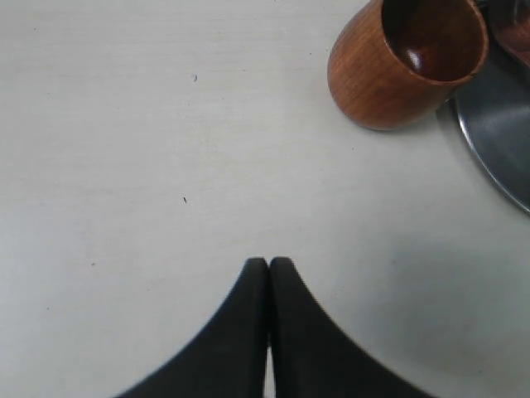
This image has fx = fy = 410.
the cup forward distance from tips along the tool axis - 12.2 centimeters
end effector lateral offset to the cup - right by 5.9 centimeters
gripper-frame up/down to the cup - up by 5.6 centimeters
